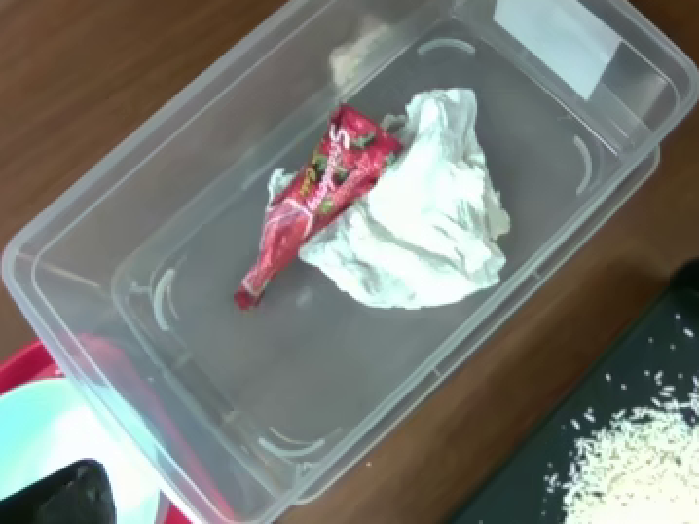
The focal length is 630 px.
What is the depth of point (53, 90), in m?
0.446
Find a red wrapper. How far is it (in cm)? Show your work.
Pixel: (353, 154)
Edge pixels: (238, 303), (372, 124)
Span in the image = sqrt((372 - 238)**2 + (303 - 124)**2) = 224 px
Real span ~ 13.5 cm
Distance from the camera = focal length * real span / span in the image = 630 * 13.5 / 224 = 38.0 cm
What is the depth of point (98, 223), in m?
0.332
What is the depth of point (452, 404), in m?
0.379
